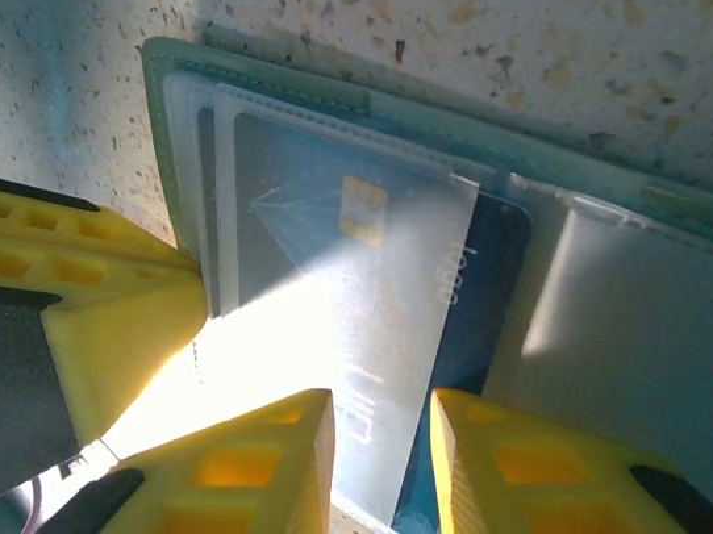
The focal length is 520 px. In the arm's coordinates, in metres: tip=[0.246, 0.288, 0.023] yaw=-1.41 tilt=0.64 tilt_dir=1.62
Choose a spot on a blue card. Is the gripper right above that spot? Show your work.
Blue card: at (486, 291)
Going straight down, the gripper lands at: (405, 392)
Error right in the image: about 0.015 m
Error up in the image: about 0.027 m
Image right, in the arm's axes = (cos(yaw), sin(yaw)) = (cos(-1.41), sin(-1.41)) = (0.160, -0.987)
Image up, in the arm's axes = (-sin(yaw), cos(yaw)) = (0.987, 0.160)
Move = error right * image right + error up * image up = 0.015 * (0.160, -0.987) + 0.027 * (0.987, 0.160) = (0.029, -0.010) m
New position = tip + move = (0.246, 0.288) + (0.029, -0.010) = (0.275, 0.278) m
Length of the move = sqrt(0.029^2 + (-0.010)^2) = 0.031 m
Lined up (within 0.02 m)? 0.031 >= 0.02, so no
